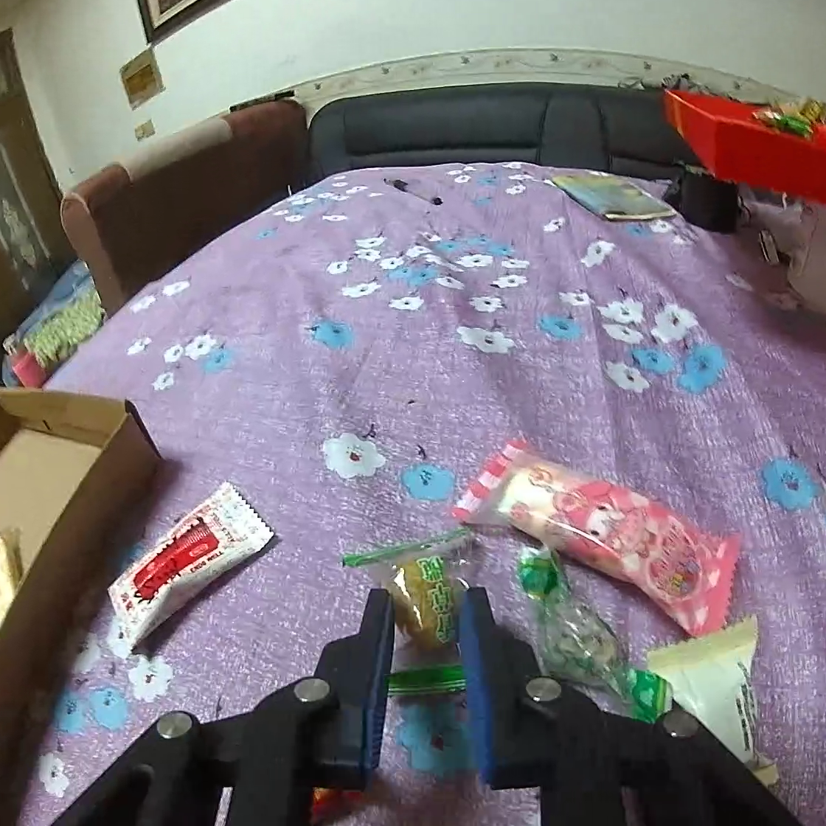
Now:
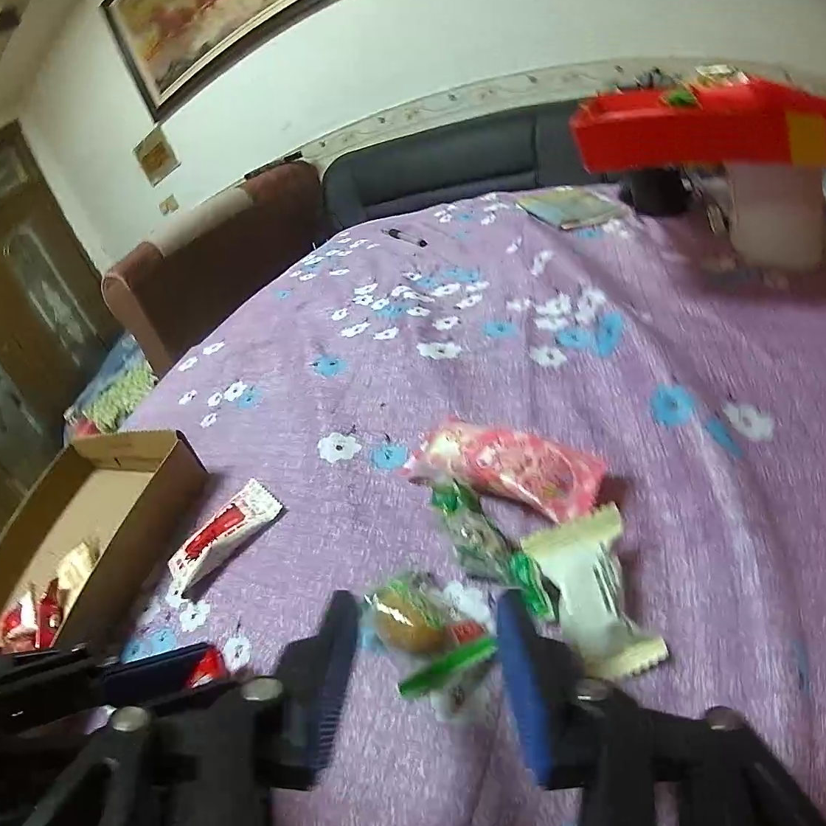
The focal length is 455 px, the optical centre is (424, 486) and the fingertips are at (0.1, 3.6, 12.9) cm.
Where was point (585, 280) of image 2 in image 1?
[663, 291]
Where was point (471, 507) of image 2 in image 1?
[565, 586]
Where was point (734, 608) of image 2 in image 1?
out of view
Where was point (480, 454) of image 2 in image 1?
[588, 518]
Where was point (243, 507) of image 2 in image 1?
[215, 525]
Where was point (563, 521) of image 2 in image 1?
[696, 630]
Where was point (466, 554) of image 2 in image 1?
[575, 665]
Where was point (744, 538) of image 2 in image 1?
out of view
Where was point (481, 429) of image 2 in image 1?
[576, 475]
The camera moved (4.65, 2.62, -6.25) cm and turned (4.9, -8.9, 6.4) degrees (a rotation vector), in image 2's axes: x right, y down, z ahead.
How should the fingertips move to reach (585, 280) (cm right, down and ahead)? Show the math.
Same point in image 1: (663, 291)
Lens distortion: too large to triangulate
Depth: about 25.3 cm
Right of the camera: about 10.2 cm
Down from the camera: about -13.0 cm
Offset = (right, down, depth) - fingertips = (10.2, -13.0, 25.3) - (0.1, 3.6, 12.9) = (10.1, -16.6, 12.4) cm
Is that point where the fingertips would close? no
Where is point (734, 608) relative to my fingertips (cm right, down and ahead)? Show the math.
Same point in image 1: out of view, so can't triangulate
Depth: about 11.5 cm
Right of the camera: about 9.8 cm
Down from the camera: about 3.9 cm
Offset = (right, down, depth) - fingertips = (9.8, 3.9, 11.5) - (0.1, 3.6, 12.9) = (9.7, 0.3, -1.4) cm
Is that point where the fingertips would close? no
